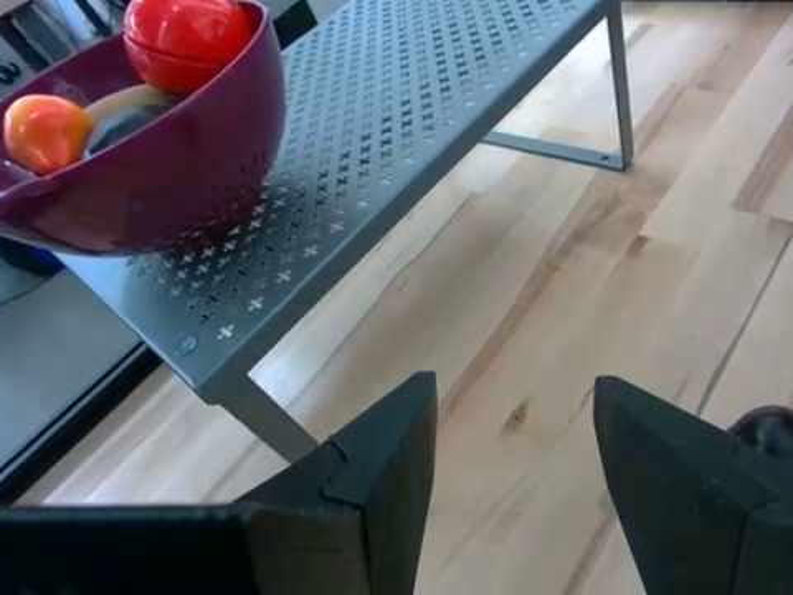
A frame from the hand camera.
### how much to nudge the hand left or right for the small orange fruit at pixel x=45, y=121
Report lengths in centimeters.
left: 18.1

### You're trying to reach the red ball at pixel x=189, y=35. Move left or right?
left

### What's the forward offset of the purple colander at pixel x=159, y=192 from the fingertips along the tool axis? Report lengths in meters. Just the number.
0.100

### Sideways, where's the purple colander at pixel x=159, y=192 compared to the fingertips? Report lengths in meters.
left: 0.123

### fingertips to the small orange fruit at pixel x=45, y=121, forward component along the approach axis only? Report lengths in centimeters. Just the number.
12.8

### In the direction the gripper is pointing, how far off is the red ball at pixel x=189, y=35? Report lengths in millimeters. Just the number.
155

